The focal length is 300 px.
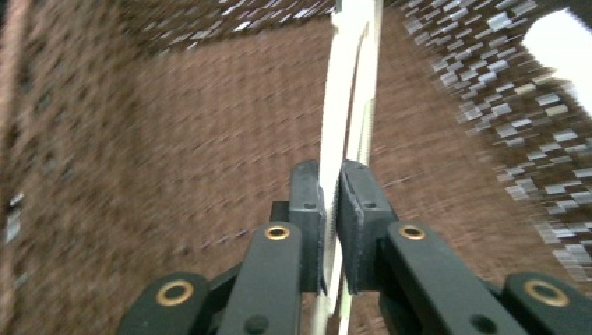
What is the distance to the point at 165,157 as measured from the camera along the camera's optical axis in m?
0.218

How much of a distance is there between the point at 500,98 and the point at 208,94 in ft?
0.719

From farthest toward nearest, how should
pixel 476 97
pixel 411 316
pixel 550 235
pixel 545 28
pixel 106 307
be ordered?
1. pixel 476 97
2. pixel 550 235
3. pixel 545 28
4. pixel 106 307
5. pixel 411 316

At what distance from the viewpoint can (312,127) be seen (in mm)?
233

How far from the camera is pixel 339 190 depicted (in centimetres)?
9.2

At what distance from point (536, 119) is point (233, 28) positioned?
24.0cm

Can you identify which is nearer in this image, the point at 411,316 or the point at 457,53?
the point at 411,316

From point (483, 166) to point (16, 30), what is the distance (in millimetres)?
273

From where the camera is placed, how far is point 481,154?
0.744ft

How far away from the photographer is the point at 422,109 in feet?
0.801

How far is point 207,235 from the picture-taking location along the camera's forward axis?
0.195 metres

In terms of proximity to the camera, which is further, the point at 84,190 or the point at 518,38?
the point at 518,38

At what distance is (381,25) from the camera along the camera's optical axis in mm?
285

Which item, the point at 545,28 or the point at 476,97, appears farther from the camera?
the point at 476,97

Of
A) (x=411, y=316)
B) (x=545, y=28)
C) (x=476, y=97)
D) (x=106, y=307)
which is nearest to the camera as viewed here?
(x=411, y=316)

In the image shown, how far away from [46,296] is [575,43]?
0.870 feet

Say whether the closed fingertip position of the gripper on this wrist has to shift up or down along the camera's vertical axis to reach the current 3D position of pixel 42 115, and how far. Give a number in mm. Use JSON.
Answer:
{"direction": "up", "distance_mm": 27}

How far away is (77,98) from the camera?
0.473 ft

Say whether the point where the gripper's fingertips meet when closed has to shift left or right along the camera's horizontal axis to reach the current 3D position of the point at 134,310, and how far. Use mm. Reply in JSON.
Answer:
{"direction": "left", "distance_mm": 38}

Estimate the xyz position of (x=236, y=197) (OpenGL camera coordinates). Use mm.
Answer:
(-40, -21, -208)

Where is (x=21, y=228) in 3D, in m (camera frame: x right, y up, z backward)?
(-0.084, -0.019, -0.093)

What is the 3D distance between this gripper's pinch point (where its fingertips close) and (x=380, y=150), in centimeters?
12.8

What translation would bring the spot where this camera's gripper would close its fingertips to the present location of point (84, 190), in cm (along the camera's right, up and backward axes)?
(-10.4, -0.4, -2.1)

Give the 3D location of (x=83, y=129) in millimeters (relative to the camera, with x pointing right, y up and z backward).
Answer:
(-101, 18, -143)

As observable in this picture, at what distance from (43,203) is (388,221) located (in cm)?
11.6

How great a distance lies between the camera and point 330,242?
89mm

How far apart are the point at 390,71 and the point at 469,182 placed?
112 millimetres
